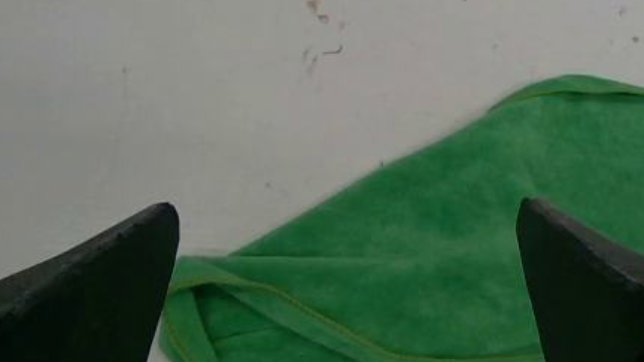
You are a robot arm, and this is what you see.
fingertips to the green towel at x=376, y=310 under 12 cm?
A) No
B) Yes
A
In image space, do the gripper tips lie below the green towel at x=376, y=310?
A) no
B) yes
A
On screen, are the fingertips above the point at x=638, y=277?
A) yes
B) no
A
